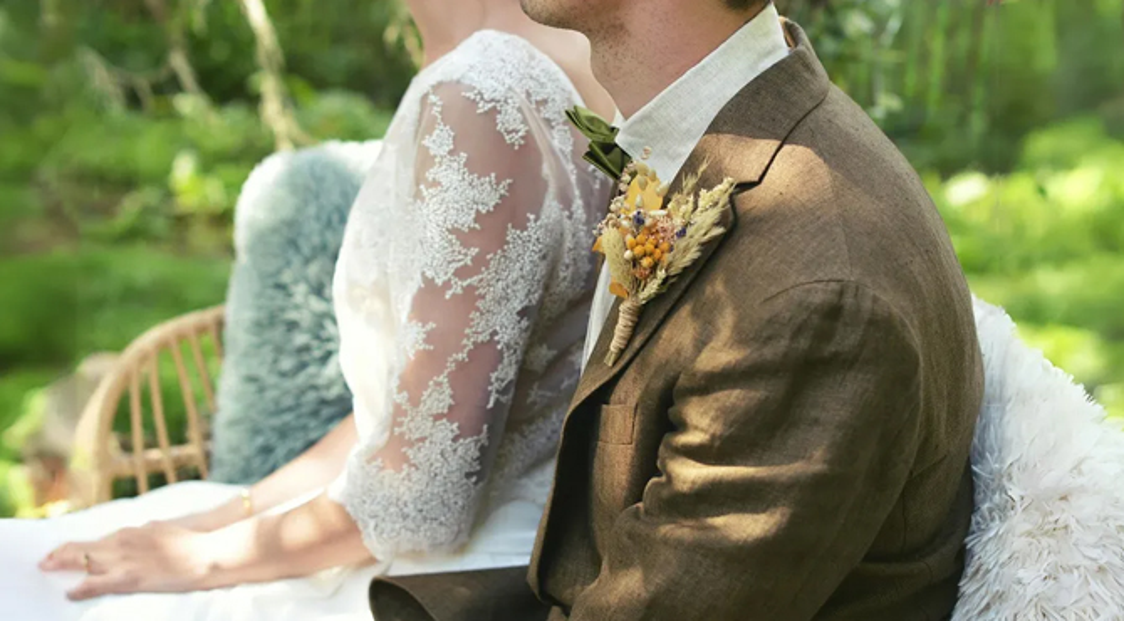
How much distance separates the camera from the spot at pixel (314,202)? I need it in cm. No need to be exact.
187cm
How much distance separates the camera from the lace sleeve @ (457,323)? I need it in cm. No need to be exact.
139cm
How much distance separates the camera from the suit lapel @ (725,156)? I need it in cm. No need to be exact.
121cm
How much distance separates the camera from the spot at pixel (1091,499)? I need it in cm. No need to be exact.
121cm
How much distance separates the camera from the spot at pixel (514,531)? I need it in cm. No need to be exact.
149cm
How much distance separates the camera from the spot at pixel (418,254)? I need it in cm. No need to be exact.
140cm
